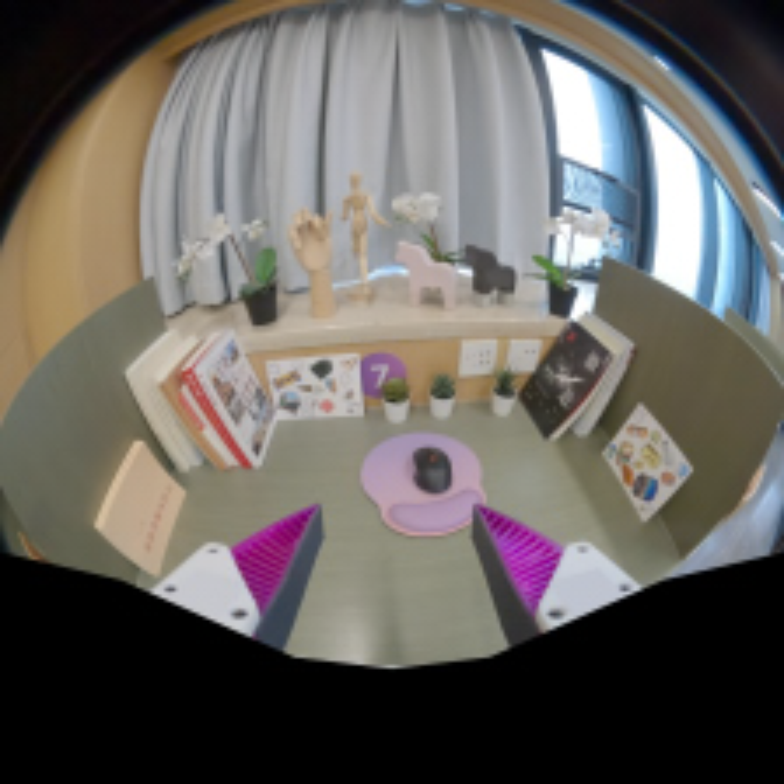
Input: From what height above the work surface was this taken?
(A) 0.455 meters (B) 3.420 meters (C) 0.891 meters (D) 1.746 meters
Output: A
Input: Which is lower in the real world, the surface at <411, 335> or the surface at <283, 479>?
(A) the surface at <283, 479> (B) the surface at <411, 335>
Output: A
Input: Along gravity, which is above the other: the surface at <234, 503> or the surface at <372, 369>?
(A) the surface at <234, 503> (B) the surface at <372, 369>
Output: B
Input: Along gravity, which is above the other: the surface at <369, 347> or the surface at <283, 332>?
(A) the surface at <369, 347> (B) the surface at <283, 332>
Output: B
